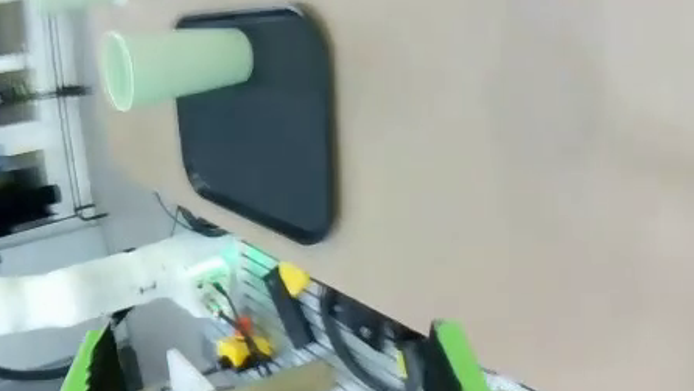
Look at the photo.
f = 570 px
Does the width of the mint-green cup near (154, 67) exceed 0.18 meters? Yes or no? no
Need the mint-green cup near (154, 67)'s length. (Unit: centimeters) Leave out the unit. 17.6
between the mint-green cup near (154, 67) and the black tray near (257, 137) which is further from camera black tray
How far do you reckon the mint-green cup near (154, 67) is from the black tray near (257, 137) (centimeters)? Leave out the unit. 16.3
